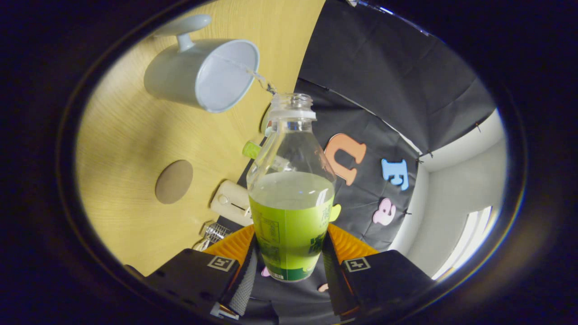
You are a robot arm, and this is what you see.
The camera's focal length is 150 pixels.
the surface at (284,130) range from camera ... 9.2 centimetres
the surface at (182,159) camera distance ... 23.0 centimetres
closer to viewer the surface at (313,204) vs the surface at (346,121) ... the surface at (313,204)
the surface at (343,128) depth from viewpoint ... 87.9 centimetres
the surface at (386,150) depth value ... 98.1 centimetres
